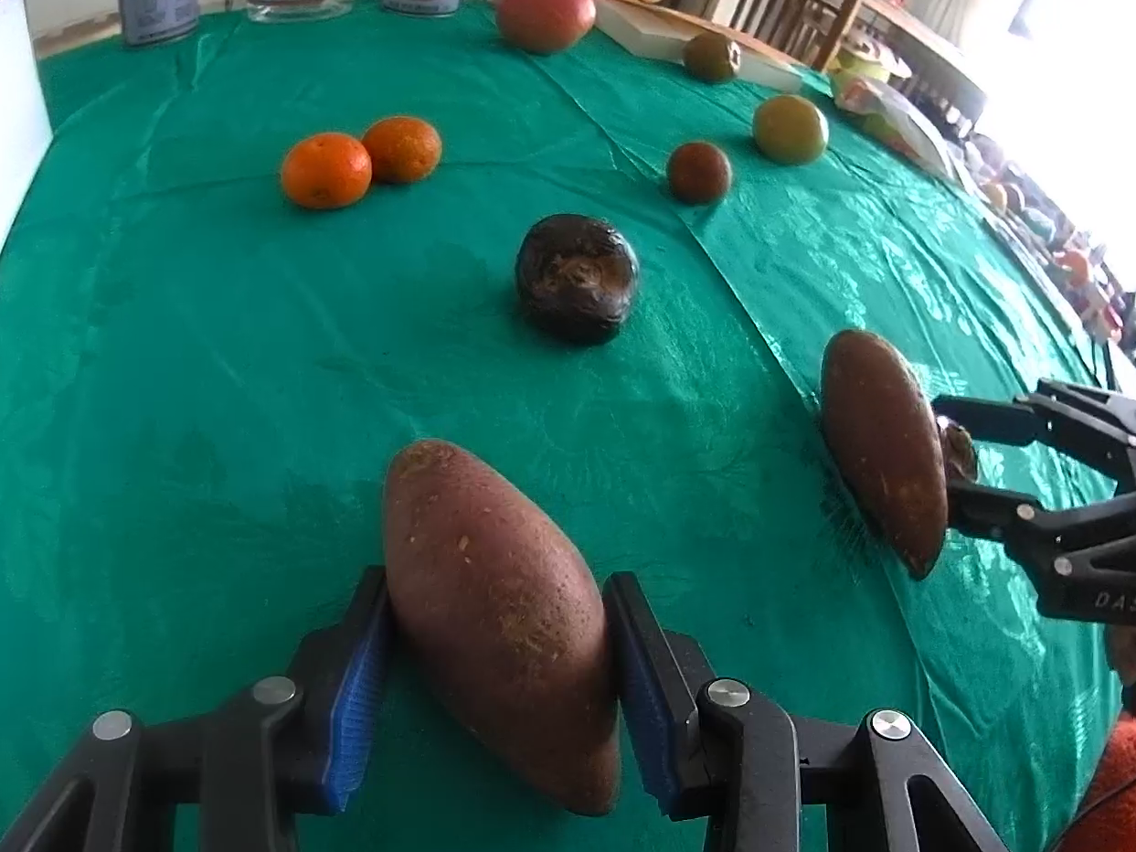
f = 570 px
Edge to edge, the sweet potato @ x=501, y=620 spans 0.036 metres.
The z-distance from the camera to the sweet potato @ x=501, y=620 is 0.093 metres.
